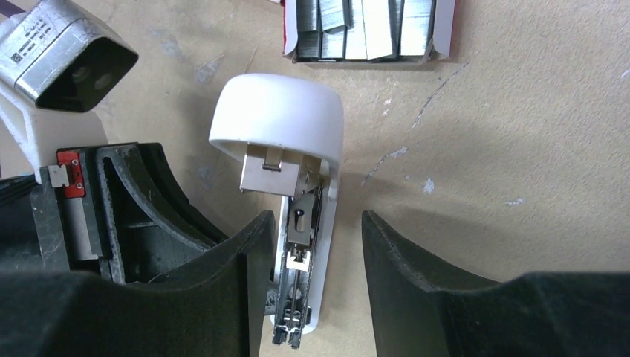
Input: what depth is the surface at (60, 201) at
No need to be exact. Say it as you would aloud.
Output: Fourteen centimetres
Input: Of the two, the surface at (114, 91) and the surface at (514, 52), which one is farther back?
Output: The surface at (114, 91)
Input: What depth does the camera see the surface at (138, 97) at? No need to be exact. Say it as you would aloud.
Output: Twenty-five centimetres
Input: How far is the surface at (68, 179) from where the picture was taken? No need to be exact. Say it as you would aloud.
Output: Fourteen centimetres
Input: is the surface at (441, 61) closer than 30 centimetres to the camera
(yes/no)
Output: Yes
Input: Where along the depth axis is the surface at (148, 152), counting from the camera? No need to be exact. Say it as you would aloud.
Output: Seventeen centimetres
